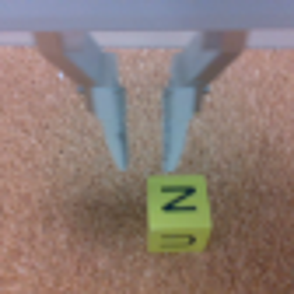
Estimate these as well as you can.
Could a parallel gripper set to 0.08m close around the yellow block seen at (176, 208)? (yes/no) yes
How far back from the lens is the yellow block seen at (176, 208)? about 20.9cm
